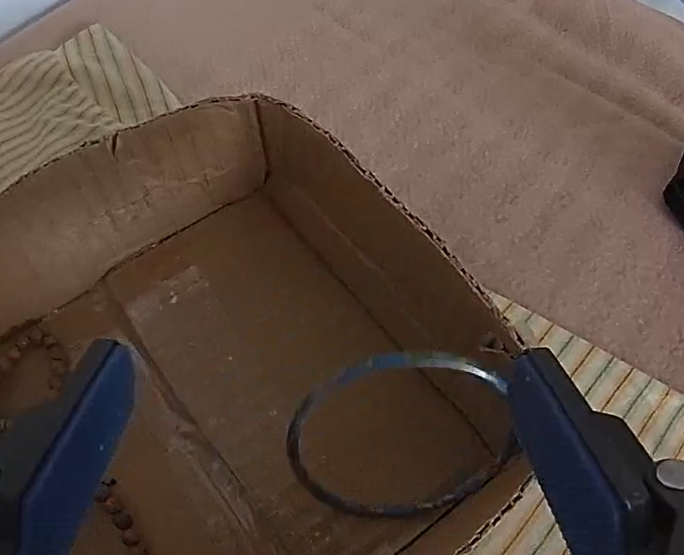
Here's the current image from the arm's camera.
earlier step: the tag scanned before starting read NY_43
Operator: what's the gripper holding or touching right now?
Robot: it looks like the right finger is touching a shiny metal ring, but the ring isn't gripped between both fingers.
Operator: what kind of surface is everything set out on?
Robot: soft pinkish fabric and striped cloth
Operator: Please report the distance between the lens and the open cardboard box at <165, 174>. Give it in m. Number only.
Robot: 0.223
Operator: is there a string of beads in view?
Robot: yes, there's a string of brown beads on the left.
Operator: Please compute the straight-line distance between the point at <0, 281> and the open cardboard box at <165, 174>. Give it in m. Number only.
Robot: 0.078
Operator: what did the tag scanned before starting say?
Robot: the tag read NY_43.
